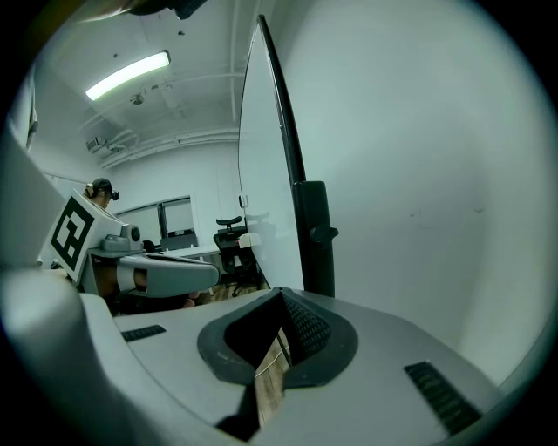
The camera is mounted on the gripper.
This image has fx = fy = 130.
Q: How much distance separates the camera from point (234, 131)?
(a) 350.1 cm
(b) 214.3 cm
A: (b)
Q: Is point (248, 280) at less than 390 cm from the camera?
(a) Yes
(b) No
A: (a)
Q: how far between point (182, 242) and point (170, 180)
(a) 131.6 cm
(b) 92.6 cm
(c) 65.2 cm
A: (a)
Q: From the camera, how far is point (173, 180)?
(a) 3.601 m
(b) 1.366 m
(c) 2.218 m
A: (c)
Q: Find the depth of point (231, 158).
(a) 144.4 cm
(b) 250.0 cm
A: (b)
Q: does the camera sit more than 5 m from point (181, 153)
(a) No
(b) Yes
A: (a)
